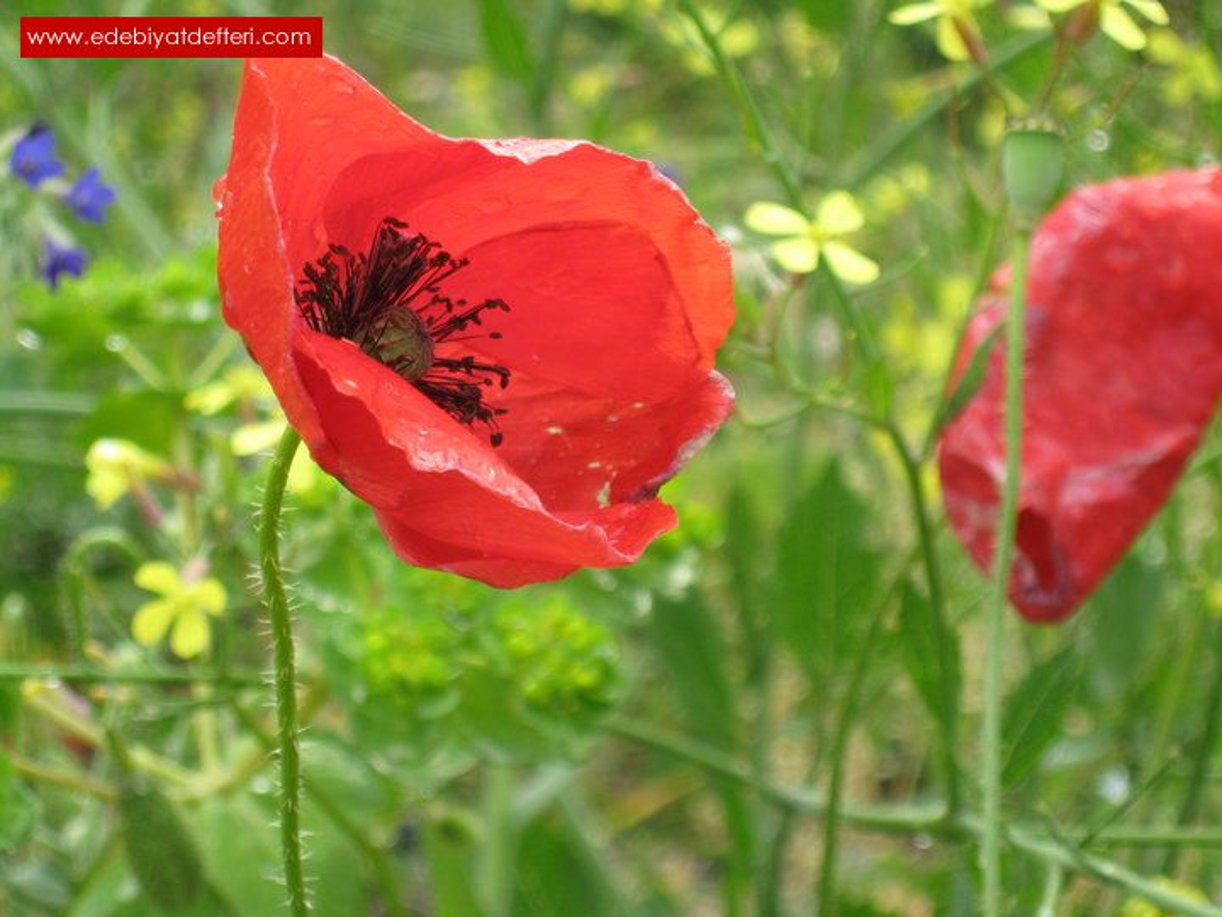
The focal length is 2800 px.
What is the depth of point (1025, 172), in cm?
36.8
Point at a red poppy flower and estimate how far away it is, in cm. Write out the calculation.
Position in the image: (472, 323)
Edges: (238, 124), (671, 511)
Span in pixels = sqrt((671 - 238)**2 + (511 - 124)**2) = 581 px
True span ~ 7.1 cm
Distance from the camera = focal length * true span / span in pixels = 2800 * 7.1 / 581 = 34.2 cm
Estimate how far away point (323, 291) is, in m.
0.349
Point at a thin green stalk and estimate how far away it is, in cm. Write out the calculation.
Position in the image: (1000, 583)
Edges: (985, 914), (1020, 226)
Span in pixels = sqrt((1020 - 985)**2 + (914 - 226)**2) = 689 px
True span ~ 8.7 cm
Distance from the camera = focal length * true span / span in pixels = 2800 * 8.7 / 689 = 35.4 cm
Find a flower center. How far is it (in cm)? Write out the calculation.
Position in the image: (406, 318)
Edges: (330, 248), (504, 411)
Span in pixels = sqrt((504 - 330)**2 + (411 - 248)**2) = 238 px
True span ~ 3.0 cm
Distance from the camera = focal length * true span / span in pixels = 2800 * 3.0 / 238 = 35.3 cm
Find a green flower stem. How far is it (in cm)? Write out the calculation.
Position in the image: (839, 763)
Edges: (818, 912), (880, 603)
Span in pixels = sqrt((880 - 818)**2 + (912 - 603)**2) = 315 px
True span ~ 4.7 cm
Distance from the camera = focal length * true span / span in pixels = 2800 * 4.7 / 315 = 41.8 cm
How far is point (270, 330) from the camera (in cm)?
30.8
